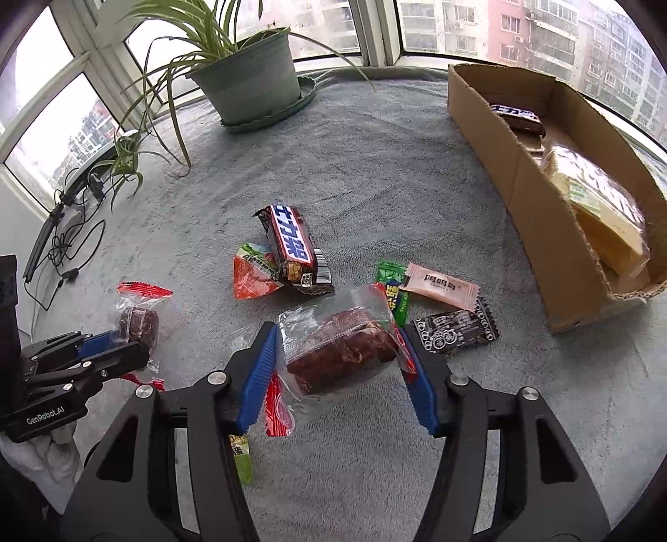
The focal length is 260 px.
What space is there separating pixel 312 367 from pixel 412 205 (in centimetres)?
14.1

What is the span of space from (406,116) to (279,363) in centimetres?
26.7

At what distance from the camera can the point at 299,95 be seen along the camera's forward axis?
309 mm

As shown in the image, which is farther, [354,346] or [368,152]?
[368,152]

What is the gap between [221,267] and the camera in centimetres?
19.7

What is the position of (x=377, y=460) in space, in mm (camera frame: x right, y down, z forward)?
(23, 109, 109)

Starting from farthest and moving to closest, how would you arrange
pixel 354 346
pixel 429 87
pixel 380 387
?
pixel 429 87 > pixel 380 387 > pixel 354 346

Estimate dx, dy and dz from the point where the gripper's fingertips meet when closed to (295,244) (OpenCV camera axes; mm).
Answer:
(-26, -48, 32)

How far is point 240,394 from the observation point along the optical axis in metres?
0.069

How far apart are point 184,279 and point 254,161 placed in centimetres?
14.6

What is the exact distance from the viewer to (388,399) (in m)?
0.126

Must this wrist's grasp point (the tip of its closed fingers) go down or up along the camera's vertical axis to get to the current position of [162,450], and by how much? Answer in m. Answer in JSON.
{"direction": "down", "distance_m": 0.018}

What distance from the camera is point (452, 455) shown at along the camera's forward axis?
43 mm

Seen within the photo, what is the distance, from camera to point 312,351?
0.090 metres

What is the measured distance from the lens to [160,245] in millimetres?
234

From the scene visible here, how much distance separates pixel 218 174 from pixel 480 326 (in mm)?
293

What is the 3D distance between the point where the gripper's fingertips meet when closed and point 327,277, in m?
0.048

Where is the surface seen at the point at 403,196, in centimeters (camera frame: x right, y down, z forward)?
(5.3, -5.1, 18.8)

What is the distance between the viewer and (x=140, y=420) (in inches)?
1.85

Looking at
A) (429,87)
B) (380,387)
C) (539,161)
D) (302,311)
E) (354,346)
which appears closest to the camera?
(354,346)

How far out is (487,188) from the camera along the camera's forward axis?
17.5 cm

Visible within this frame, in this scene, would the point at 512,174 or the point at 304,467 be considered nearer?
the point at 304,467

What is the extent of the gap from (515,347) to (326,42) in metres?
0.494

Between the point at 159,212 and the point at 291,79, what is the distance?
0.242 m

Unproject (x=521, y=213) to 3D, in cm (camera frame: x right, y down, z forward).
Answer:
(12.7, -3.4, 13.9)

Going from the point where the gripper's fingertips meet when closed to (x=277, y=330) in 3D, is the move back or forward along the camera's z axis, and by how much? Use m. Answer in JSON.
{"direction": "back", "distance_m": 0.022}

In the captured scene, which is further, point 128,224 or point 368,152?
point 128,224
